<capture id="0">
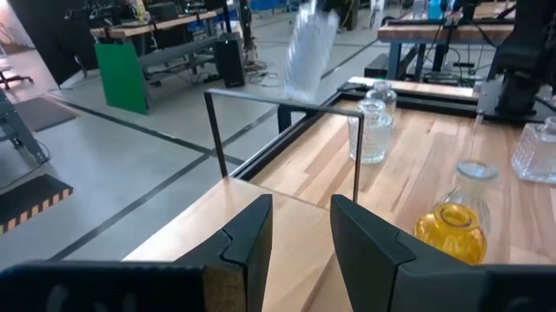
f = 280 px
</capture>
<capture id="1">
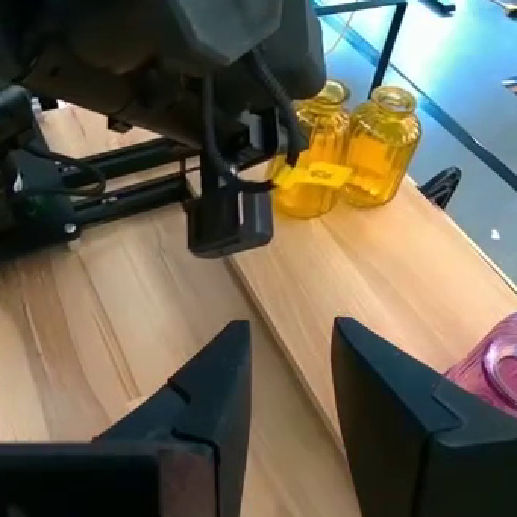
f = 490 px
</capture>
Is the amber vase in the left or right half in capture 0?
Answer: right
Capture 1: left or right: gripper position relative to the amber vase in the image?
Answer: left
